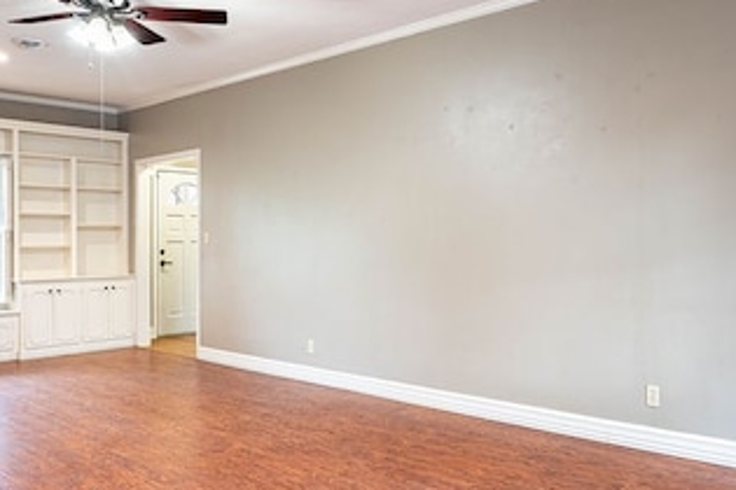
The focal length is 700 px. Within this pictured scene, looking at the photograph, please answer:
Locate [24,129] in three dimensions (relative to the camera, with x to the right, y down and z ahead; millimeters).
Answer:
(-3567, -1205, 7665)

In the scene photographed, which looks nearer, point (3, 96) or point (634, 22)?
point (634, 22)

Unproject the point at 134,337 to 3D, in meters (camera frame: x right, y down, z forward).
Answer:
(-2.66, 1.07, 8.28)

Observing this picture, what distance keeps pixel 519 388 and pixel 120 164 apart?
585 cm

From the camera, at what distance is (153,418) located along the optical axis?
16.1ft

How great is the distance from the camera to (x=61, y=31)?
17.9 feet

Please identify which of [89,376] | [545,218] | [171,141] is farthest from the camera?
[171,141]

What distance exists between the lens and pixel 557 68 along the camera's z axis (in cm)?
437

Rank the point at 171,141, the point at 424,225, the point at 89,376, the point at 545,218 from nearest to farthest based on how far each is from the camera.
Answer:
the point at 545,218
the point at 424,225
the point at 89,376
the point at 171,141

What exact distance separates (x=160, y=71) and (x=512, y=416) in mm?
4548

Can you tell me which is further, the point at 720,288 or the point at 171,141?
the point at 171,141

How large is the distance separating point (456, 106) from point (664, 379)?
2342 millimetres

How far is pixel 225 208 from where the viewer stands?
7.09m

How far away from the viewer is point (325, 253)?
5996mm

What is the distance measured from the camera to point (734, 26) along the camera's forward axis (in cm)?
358

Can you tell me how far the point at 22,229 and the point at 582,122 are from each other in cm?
622

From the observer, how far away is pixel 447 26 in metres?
5.02

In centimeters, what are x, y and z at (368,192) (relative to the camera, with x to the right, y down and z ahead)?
(2, -42, 561)

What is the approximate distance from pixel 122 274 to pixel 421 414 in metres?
4.82

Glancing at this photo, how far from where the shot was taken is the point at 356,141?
5.71 meters

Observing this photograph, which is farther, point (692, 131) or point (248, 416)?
point (248, 416)

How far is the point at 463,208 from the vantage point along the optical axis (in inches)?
193

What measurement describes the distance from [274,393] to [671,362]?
314 centimetres
